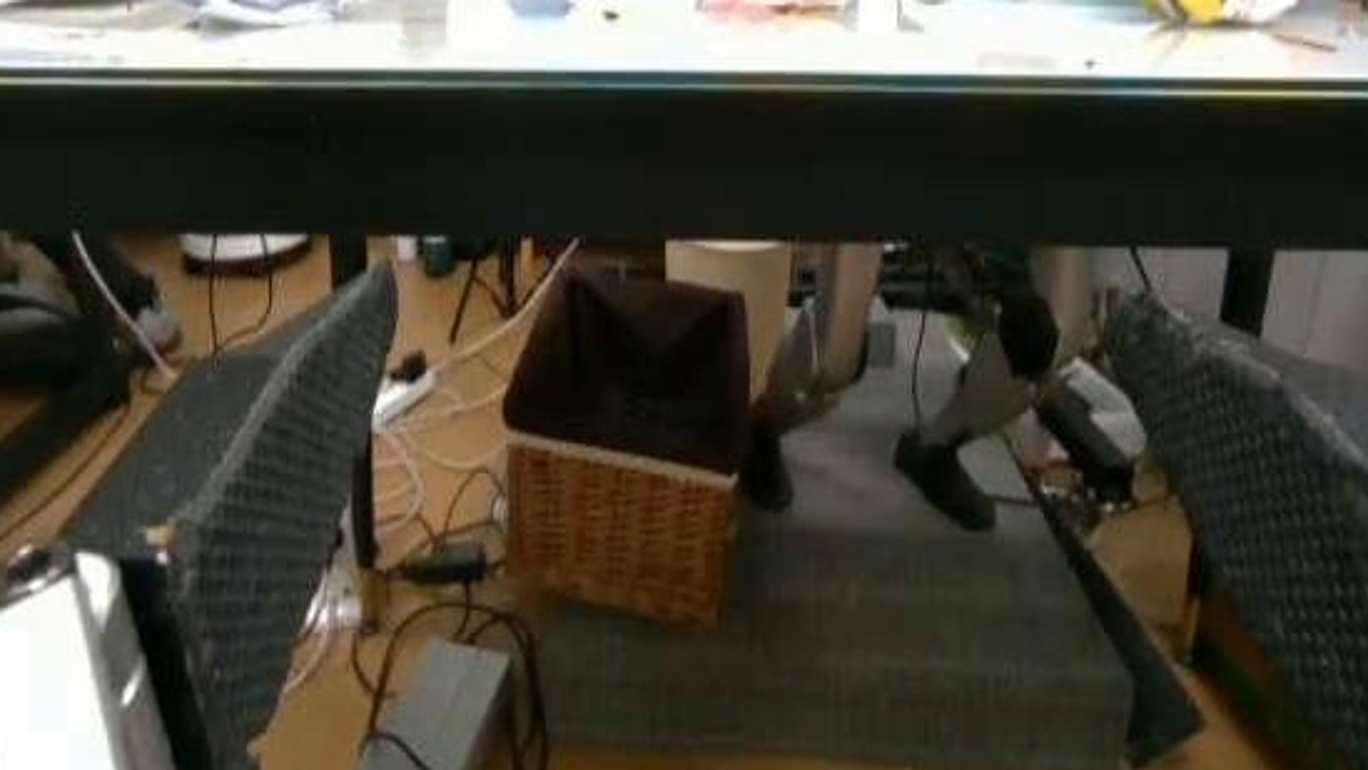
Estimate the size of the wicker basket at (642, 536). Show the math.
Physical span: about 28.9 cm
Edge pixels: (511, 510), (726, 553)
Apparent span = sqrt((726 - 511)^2 + (553 - 510)^2) = 219 px
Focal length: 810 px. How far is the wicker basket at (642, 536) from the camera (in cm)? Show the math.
Distance from the camera = focal length * physical span / apparent span = 810 * 28.9 / 219 = 106.9 cm
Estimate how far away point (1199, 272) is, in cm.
159.4
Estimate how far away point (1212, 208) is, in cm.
26.8
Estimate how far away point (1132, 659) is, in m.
1.100
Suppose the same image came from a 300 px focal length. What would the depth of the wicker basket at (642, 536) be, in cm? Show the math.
Distance from the camera = focal length * physical span / apparent span = 300 * 28.9 / 219 = 39.6 cm
